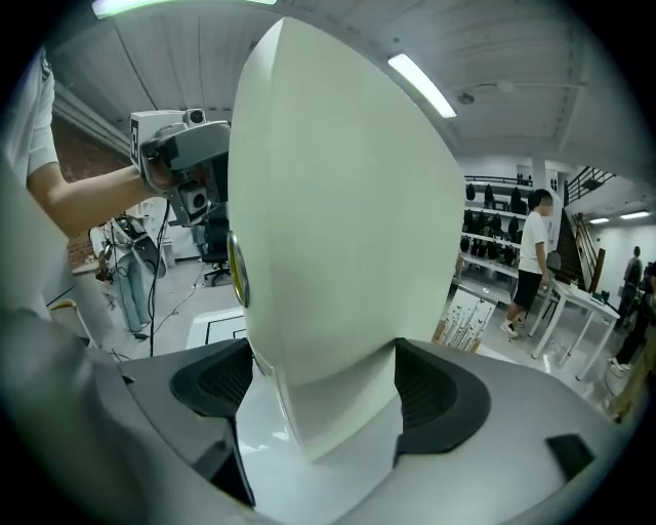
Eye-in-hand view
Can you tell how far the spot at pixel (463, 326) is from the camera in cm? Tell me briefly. 24.6 cm or so.
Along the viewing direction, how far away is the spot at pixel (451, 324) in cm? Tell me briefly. 27.0 cm from the camera.
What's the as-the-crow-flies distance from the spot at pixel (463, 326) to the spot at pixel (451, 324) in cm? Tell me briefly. Roughly 2.8 cm in a straight line.
